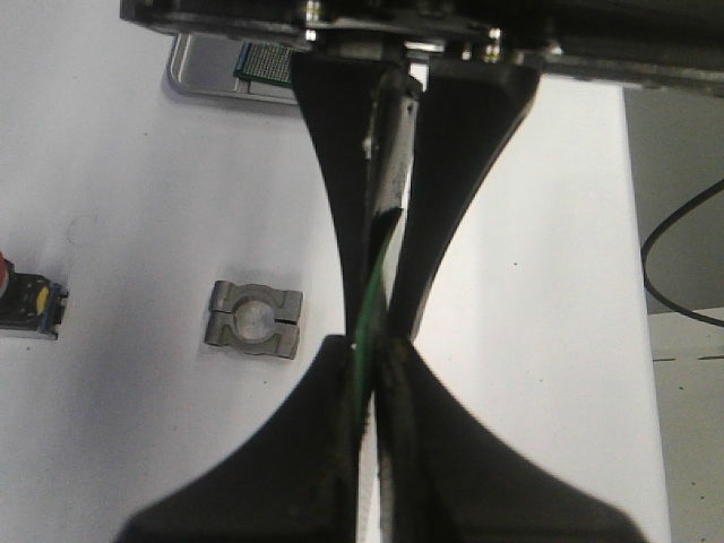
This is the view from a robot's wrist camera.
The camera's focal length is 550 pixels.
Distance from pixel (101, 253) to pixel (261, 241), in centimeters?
9.6

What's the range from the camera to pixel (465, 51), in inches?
4.2

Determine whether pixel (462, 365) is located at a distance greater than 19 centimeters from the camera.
Yes.

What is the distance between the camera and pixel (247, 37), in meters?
0.126

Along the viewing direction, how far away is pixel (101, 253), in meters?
0.339

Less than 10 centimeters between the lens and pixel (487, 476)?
Yes.

